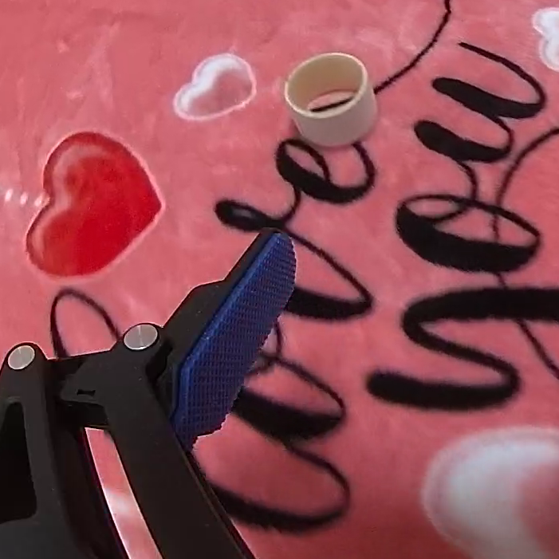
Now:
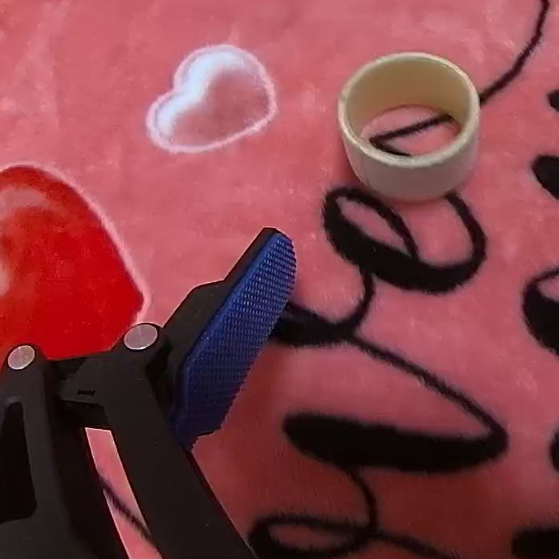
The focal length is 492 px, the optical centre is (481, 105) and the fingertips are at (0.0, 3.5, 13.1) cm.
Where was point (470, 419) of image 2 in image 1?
[351, 287]
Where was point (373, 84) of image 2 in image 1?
[307, 74]
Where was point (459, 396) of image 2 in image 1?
[346, 272]
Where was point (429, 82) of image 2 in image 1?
[345, 72]
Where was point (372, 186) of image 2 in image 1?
[307, 138]
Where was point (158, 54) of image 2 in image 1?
[182, 59]
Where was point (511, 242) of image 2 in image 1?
[393, 175]
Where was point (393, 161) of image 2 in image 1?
[310, 116]
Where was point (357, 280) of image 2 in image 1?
[291, 193]
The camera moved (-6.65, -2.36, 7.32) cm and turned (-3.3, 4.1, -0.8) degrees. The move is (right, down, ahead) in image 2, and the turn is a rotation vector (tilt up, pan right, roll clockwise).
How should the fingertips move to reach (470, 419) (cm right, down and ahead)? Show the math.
In image 1: (351, 287)
Lens distortion: too large to triangulate
Depth by eye ≈ 11.6 cm
Right of the camera ≈ -0.3 cm
Down from the camera ≈ 8.7 cm
From the fingertips = (right, down, depth) - fingertips = (-0.3, 8.7, 11.6) - (0.0, 3.5, 13.1) = (-0.3, 5.2, -1.5) cm
Between the fingers? no
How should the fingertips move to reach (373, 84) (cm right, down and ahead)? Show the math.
In image 1: (307, 74)
Lens distortion: too large to triangulate
Depth by eye ≈ 15.1 cm
Right of the camera = (x - centre x) × depth / focal length = (373 - 481) × 15.1 / 492 = -3.3 cm
Down from the camera = (y - centre y) × depth / focal length = (84 - 105) × 15.1 / 492 = -0.6 cm
From the fingertips = (right, down, depth) - fingertips = (-3.3, -0.6, 15.1) - (0.0, 3.5, 13.1) = (-3.3, -4.1, 2.0) cm
Between the fingers? no
